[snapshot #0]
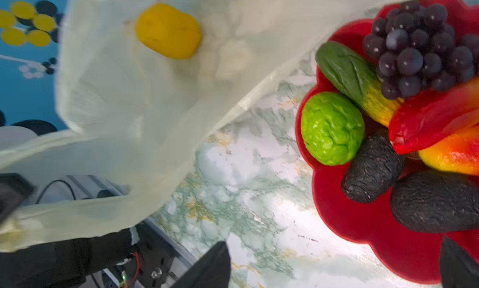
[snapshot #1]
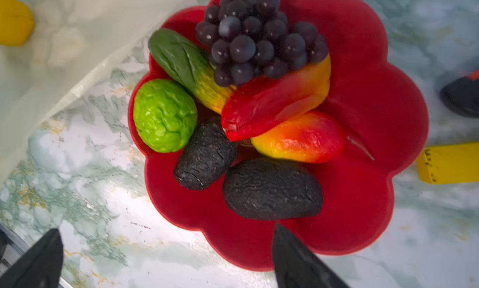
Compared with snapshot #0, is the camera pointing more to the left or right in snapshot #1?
right

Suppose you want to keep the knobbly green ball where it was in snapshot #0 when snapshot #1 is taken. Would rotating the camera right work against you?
yes

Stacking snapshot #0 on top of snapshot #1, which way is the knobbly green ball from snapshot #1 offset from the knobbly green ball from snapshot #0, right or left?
left

